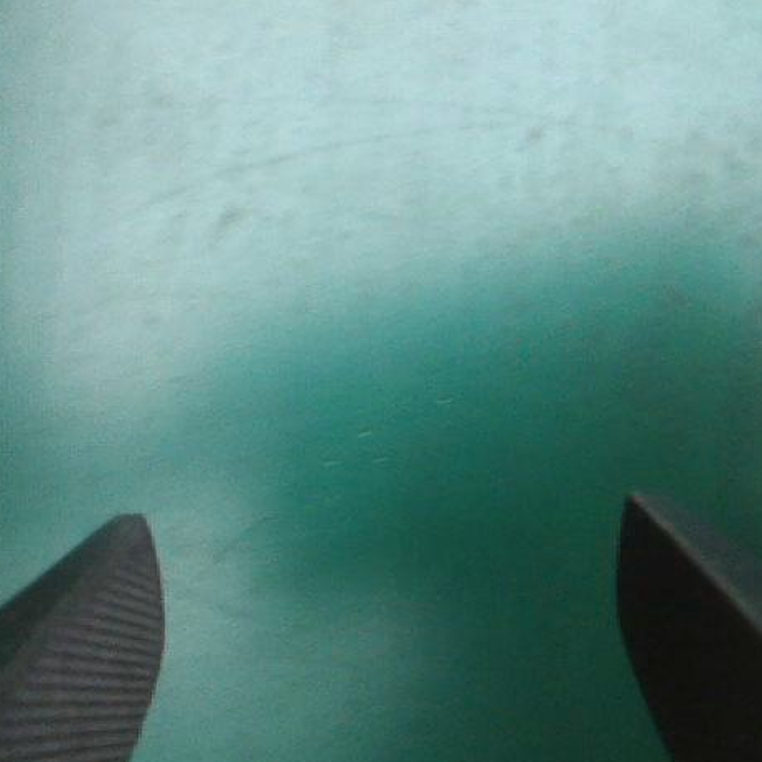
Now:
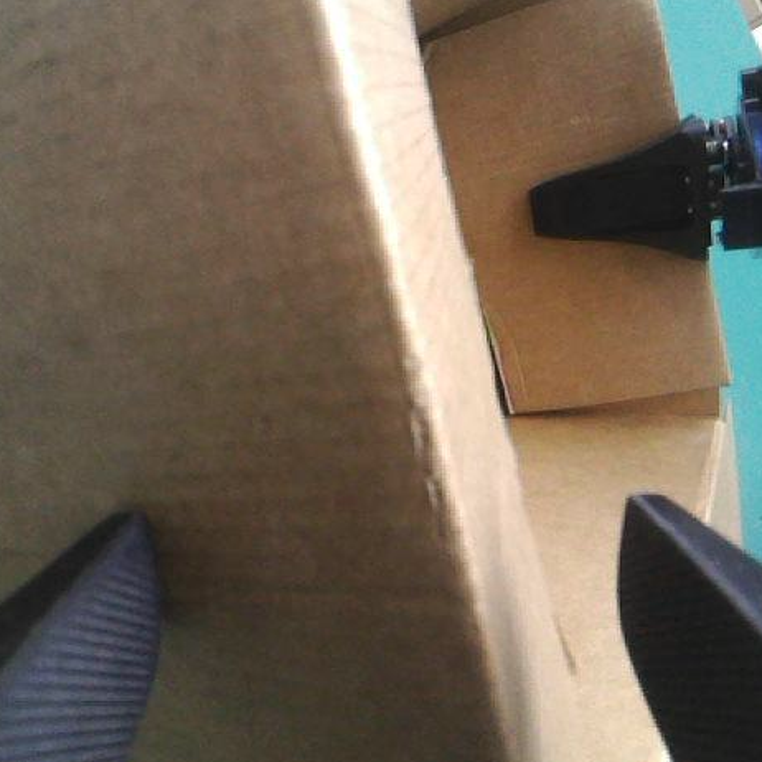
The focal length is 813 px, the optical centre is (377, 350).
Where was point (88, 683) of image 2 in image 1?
on the gripper
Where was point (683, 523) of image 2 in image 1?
on the gripper
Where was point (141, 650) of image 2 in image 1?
on the gripper
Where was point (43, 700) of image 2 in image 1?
on the gripper
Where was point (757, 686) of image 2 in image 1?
on the gripper
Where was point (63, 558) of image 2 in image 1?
on the gripper
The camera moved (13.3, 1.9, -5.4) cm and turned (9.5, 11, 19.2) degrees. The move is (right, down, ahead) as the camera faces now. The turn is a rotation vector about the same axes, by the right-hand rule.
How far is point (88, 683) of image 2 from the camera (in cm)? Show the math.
Match in image 1: it moves with the camera, so can't triangulate
Depth by eye ≈ 9.4 cm
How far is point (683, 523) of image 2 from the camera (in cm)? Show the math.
Match in image 1: it moves with the camera, so can't triangulate
Depth by eye ≈ 10.5 cm
